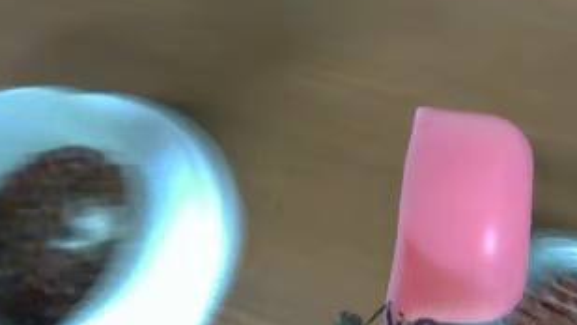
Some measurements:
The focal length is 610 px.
Along the depth axis, the point at (314,240) lies beyond the point at (103,297) by 2.1 inches.
The vector from the point at (570,152) to the point at (103,297) has a length of 9.7 inches.
The estimated distance from the point at (234,288) to the point at (182,53) is 5.9 inches.
Comparing the point at (234,288) with the point at (182,53), the nearer to the camera is the point at (234,288).
From the lens, the point at (116,294) is about 11.8 inches away.
